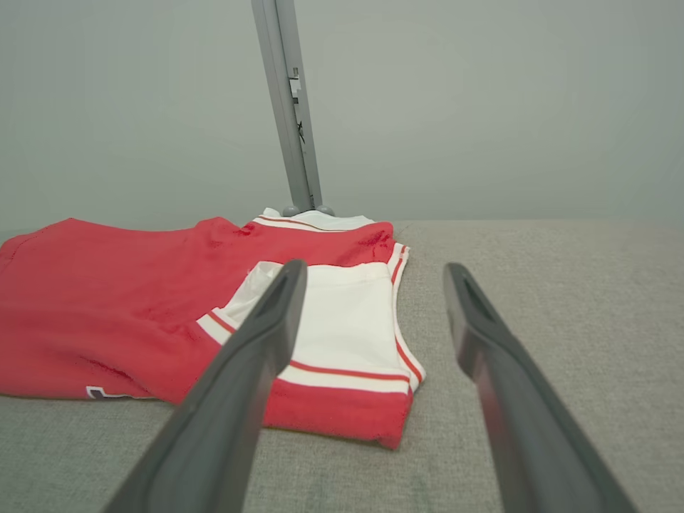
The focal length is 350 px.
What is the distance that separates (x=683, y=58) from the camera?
45.0cm

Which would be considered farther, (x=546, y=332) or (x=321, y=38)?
(x=321, y=38)

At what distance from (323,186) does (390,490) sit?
0.604 meters

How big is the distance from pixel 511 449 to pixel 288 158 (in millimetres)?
684

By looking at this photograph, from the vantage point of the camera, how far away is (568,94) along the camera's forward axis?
517 mm

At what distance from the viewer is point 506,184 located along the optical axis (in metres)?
0.622

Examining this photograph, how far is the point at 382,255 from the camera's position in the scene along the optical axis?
31.9cm

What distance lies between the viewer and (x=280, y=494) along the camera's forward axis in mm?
172

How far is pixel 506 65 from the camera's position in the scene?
517 mm

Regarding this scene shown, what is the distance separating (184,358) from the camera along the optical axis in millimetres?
232

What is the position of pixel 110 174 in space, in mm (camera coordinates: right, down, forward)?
(-497, -177, 796)

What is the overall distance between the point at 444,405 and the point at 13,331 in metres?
0.326

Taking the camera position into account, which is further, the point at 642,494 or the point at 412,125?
the point at 412,125

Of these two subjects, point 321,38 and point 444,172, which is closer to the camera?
point 321,38

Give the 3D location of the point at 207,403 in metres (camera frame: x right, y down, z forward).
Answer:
(-0.024, 0.026, 0.065)

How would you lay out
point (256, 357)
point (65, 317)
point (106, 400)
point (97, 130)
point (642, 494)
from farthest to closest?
point (97, 130) > point (65, 317) > point (106, 400) > point (642, 494) > point (256, 357)

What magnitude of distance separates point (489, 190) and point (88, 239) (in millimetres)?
615

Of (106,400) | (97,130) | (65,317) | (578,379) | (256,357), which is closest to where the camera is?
(256,357)

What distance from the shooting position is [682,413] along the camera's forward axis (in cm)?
17.3

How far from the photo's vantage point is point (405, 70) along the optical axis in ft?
1.827

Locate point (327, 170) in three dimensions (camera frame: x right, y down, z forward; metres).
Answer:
(-0.028, -0.169, 0.690)

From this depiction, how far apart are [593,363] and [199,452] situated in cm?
23.9

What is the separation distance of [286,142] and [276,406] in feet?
1.852
